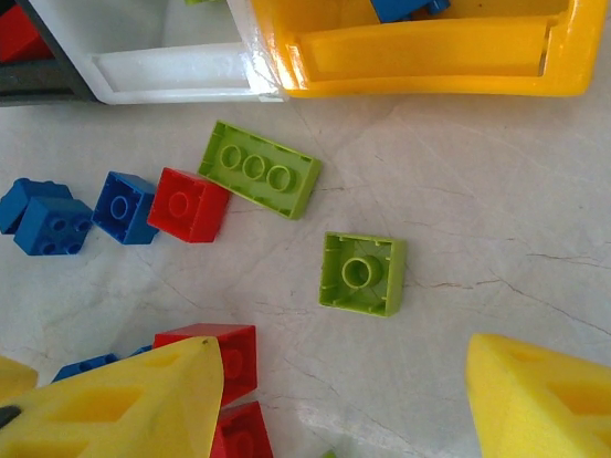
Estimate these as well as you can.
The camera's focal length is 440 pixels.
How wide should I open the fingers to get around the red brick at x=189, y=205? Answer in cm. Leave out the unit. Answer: 3.7
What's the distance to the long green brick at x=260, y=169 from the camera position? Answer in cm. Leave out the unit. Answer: 22.3
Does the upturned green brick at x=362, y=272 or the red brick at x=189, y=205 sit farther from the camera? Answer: red brick
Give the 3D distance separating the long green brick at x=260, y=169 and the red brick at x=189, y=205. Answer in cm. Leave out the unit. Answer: 4.0
